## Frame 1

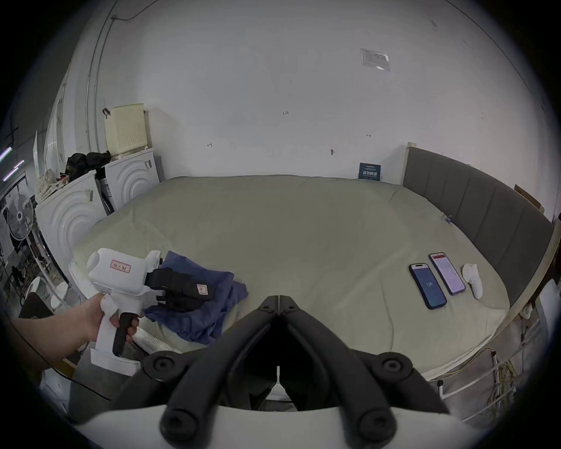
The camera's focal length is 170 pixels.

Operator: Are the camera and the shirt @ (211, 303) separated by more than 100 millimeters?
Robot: yes
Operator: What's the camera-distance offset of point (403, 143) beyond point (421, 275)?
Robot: about 614 millimeters
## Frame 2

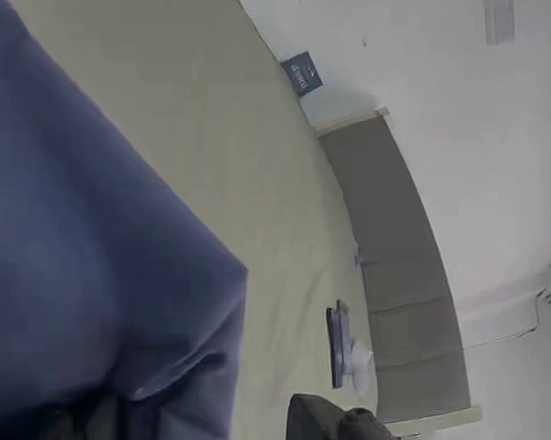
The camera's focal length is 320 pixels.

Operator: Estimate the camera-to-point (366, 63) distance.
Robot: about 1183 millimeters
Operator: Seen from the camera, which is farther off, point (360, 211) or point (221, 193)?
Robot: point (360, 211)
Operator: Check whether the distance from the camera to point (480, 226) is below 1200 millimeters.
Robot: no
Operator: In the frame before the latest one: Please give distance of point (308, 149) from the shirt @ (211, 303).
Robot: about 1150 millimeters
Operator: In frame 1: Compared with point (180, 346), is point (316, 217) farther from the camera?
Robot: yes
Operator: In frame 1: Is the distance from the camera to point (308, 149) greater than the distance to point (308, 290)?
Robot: yes
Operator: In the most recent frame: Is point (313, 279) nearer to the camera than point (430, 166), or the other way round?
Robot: point (313, 279)
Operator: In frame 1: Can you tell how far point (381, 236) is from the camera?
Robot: about 488 millimeters
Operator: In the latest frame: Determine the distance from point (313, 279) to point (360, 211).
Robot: about 657 millimeters
